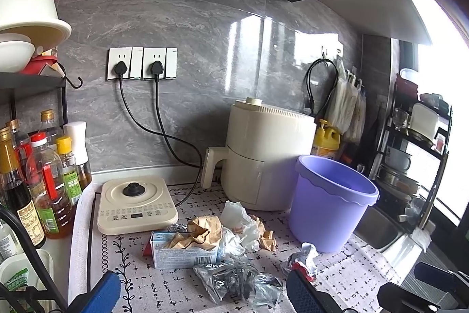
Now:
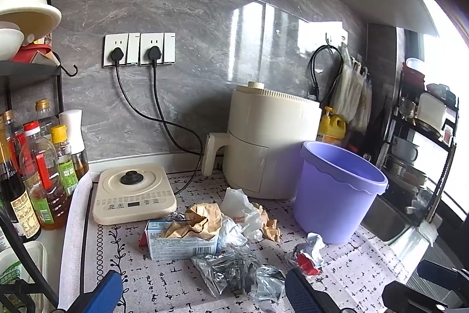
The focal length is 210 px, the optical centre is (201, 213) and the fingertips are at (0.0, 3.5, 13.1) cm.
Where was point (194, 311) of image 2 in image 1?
out of view
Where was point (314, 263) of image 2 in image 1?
[308, 271]
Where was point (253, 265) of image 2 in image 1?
[251, 273]
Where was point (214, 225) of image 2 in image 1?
[215, 236]
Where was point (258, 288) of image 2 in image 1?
[256, 295]
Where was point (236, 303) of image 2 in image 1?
[235, 308]
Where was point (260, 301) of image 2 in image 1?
[258, 306]
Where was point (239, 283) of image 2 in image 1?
[238, 290]
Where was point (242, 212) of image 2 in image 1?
[241, 223]
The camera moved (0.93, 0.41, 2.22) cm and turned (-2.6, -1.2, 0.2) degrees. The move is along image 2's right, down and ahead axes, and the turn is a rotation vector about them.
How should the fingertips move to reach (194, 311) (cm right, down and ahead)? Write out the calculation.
Same point in image 1: out of view, so can't triangulate
Depth: about 25.8 cm
Right of the camera: about -0.9 cm
Down from the camera: about 13.1 cm
From the fingertips = (right, down, depth) - fingertips = (-0.9, 13.1, 25.8) - (0.0, 3.5, 13.1) = (-0.9, 9.6, 12.7) cm
Between the fingers? no
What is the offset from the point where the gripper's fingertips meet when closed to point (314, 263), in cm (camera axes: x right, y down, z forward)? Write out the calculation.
Same point in image 1: (308, 271)
Lens distortion: too large to triangulate
Depth: about 27.1 cm
Right of the camera: about 16.7 cm
Down from the camera: about 7.4 cm
From the fingertips = (right, down, depth) - fingertips = (16.7, 7.4, 27.1) - (0.0, 3.5, 13.1) = (16.7, 3.9, 14.0) cm
Between the fingers? no
